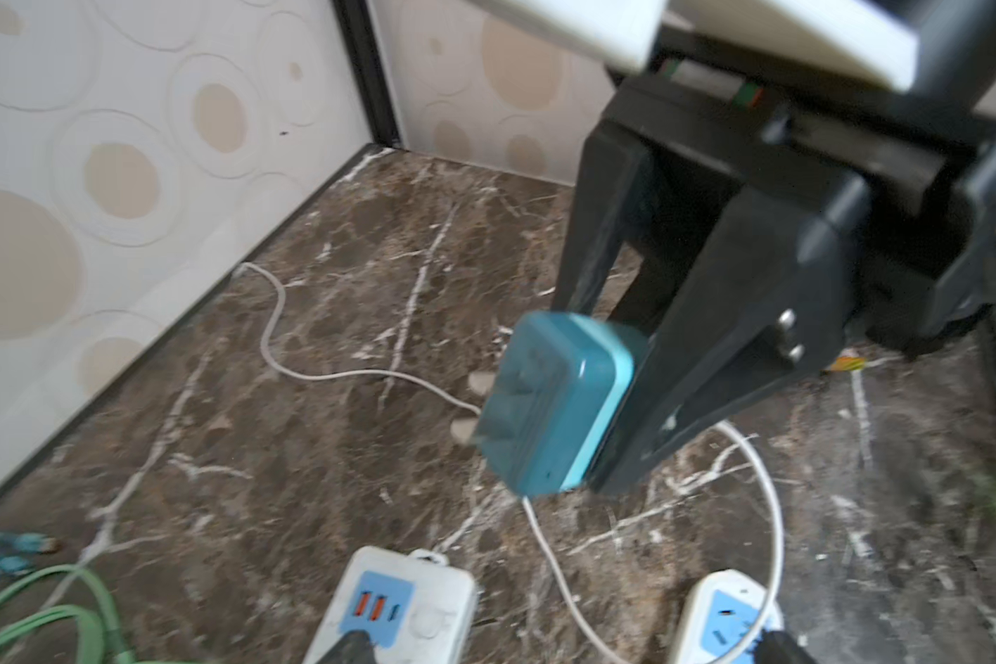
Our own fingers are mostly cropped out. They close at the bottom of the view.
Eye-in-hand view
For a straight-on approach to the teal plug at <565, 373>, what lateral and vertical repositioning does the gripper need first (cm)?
0.1cm right, then 4.4cm up
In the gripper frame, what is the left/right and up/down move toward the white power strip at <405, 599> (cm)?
9.3cm left, then 14.2cm down
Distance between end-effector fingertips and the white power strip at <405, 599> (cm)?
Roughly 21.8cm
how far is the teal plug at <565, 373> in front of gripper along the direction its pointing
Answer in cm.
Roughly 3.2cm
